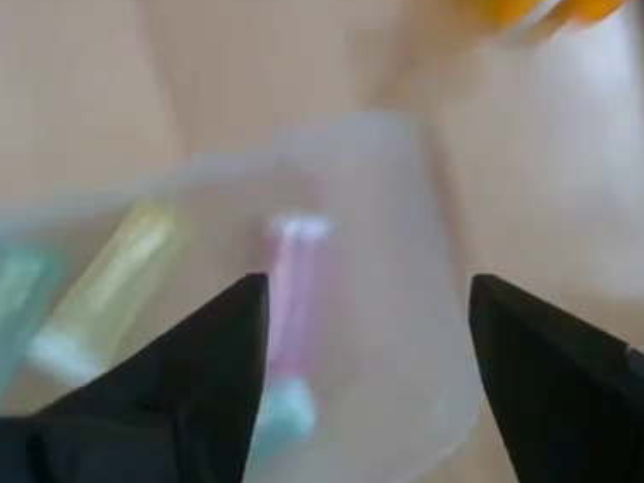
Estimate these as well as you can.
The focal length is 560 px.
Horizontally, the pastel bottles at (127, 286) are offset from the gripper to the left.
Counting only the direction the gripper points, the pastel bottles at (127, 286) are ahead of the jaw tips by 9 cm.
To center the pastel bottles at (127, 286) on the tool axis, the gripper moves 8 cm left and 5 cm down.
